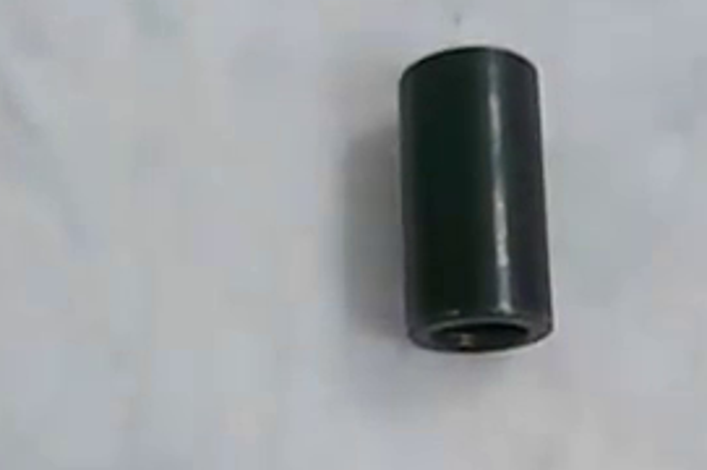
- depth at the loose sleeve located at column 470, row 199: 14 cm
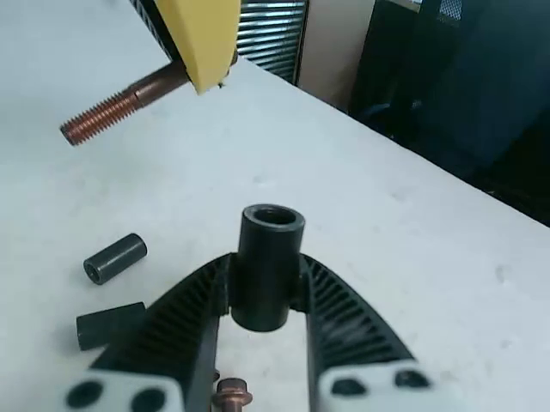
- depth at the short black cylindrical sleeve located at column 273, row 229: 12 cm
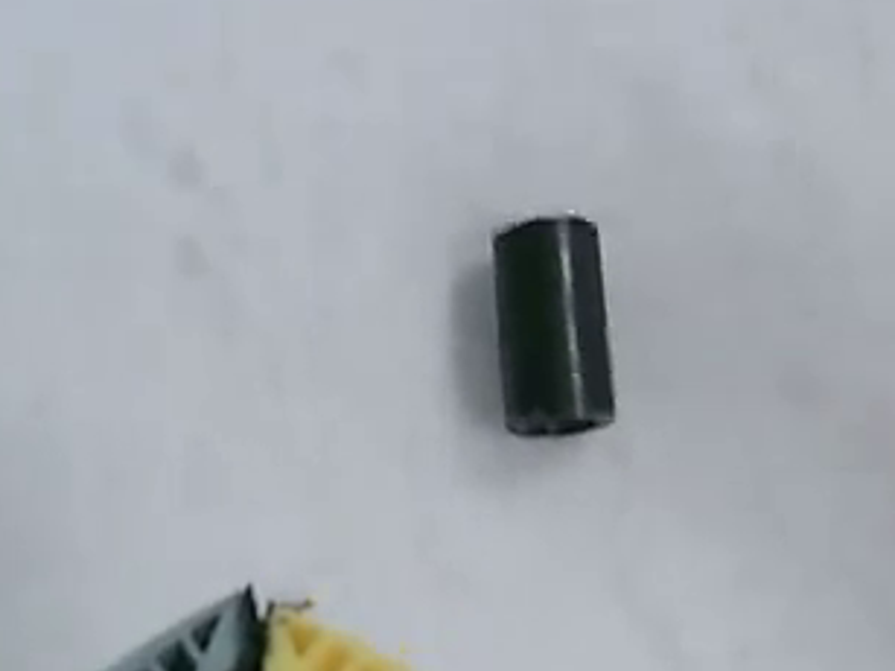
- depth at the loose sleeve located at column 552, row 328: 22 cm
